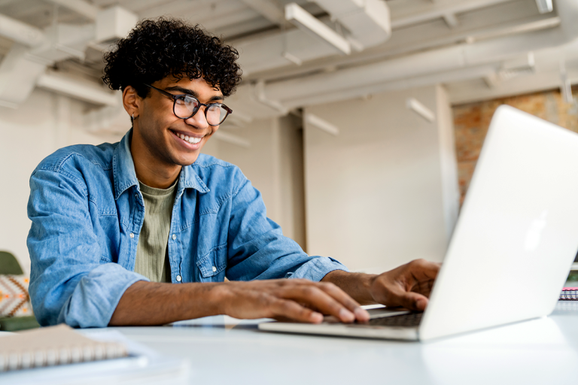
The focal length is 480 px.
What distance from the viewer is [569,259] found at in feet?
2.54

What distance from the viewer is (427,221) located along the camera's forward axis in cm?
571

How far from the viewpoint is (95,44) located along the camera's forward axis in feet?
11.7

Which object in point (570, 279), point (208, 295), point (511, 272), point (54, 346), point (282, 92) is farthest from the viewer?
point (282, 92)

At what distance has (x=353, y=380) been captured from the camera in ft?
1.35

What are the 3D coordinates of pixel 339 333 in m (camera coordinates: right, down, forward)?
(0.06, 0.18, 0.61)

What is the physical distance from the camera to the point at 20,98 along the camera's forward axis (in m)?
4.34

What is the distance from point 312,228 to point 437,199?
1686 millimetres

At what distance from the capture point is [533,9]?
14.5 ft

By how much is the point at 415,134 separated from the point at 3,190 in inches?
179

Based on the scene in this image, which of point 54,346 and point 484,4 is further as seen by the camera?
point 484,4

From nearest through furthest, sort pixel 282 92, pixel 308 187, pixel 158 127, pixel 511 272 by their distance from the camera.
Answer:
pixel 511 272
pixel 158 127
pixel 282 92
pixel 308 187

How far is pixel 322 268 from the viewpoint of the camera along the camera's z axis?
3.69ft

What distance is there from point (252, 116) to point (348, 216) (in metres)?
1.75

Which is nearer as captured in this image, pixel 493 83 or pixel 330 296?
pixel 330 296

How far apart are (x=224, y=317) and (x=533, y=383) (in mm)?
652

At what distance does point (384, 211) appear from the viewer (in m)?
5.97

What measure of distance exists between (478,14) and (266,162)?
330 centimetres

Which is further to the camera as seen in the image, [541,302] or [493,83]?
[493,83]

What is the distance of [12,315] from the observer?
323 centimetres

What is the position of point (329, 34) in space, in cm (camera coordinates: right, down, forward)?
(30, -118, 358)

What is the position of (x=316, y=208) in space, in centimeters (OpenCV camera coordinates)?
(37, 22, 644)

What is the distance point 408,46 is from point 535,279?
4667mm
